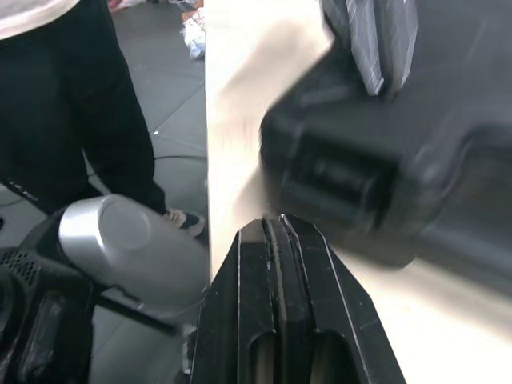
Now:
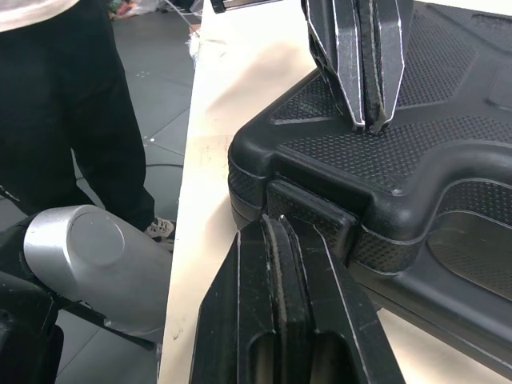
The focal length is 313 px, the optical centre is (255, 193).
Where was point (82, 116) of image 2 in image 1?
[91, 113]
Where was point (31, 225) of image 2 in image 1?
[64, 216]
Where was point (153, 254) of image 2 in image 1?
[177, 239]
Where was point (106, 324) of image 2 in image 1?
[137, 307]
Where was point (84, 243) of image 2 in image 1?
[114, 231]
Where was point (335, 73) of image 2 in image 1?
[352, 46]
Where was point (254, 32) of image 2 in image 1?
[256, 15]
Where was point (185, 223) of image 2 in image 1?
[218, 198]
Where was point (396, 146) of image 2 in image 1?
[412, 107]
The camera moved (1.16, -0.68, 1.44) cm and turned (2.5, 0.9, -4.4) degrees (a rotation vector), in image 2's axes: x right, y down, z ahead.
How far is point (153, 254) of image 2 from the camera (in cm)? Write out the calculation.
Same point in image 1: (177, 239)
Lens distortion: small
With the camera's turn undone = (177, 239) rotated by (-2.5, -0.9, 4.4) degrees = (167, 247)
Parallax in x = 167 - 153 = 14 px
Pixels from centre = 167 - 255 = -88 px
Depth = (focal length * move right - pixels from centre * move ahead) / parallax = (313 * 1.16 - (-88) * 1.44) / 14 = (363.08 - (-126.72)) / 14 = 489.8 / 14 = 35.0 cm
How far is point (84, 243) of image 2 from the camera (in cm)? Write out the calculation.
Same point in image 1: (114, 231)
Lens distortion: small
With the camera's turn undone = (114, 231) rotated by (-2.5, -0.9, 4.4) degrees = (104, 234)
Parallax in x = 104 - 84 = 20 px
Pixels from centre = 104 - 255 = -151 px
Depth = (focal length * move right - pixels from centre * move ahead) / parallax = (313 * 1.16 - (-151) * 1.44) / 20 = (363.08 - (-217.44)) / 20 = 580.52 / 20 = 29.0 cm
